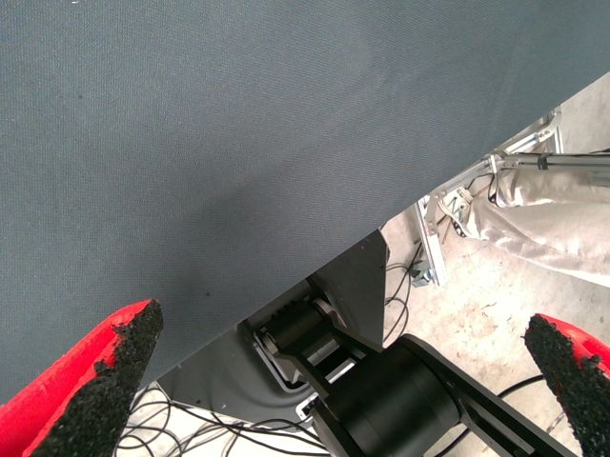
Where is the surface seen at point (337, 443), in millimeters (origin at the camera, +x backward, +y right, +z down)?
(-423, 30, 243)

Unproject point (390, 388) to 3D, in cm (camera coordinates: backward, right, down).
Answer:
(-45.7, 9.8, 19.4)

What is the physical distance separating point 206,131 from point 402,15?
0.125m

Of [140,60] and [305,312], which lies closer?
[140,60]

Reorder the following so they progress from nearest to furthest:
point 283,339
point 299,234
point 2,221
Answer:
1. point 2,221
2. point 299,234
3. point 283,339

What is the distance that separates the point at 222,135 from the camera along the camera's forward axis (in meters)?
0.172

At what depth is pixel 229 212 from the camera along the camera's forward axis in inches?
7.09

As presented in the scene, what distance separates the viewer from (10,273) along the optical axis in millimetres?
147

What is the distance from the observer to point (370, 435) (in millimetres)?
425

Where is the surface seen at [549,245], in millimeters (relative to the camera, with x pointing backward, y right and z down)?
(-1128, 731, 40)

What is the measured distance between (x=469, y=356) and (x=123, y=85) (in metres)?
1.728

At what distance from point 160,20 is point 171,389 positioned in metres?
0.811

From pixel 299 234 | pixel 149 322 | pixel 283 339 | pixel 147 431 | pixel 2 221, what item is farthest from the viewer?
pixel 147 431

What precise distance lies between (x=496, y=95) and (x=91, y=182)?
0.782 ft

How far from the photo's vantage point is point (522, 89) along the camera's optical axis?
248 mm

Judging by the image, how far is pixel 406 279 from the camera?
1.366 m

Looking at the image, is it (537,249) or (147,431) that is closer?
(147,431)

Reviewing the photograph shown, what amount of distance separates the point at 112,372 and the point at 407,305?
140.3 cm

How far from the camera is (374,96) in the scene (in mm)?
201

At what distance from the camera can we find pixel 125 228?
0.531ft

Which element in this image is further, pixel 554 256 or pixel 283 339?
pixel 554 256

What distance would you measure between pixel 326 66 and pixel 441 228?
1291mm

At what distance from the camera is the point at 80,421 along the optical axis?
6.1 cm
